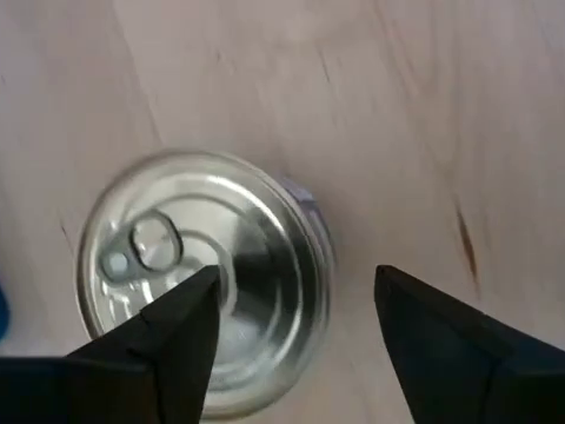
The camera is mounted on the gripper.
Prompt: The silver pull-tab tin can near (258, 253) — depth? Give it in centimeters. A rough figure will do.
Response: 12cm

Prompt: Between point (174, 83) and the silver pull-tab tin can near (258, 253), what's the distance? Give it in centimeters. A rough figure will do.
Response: 9cm

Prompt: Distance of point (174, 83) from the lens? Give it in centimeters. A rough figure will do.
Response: 16cm

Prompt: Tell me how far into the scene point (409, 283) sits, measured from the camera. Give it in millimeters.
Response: 93mm

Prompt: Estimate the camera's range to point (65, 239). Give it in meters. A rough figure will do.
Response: 0.18m

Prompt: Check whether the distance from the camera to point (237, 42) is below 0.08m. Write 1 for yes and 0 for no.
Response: 0

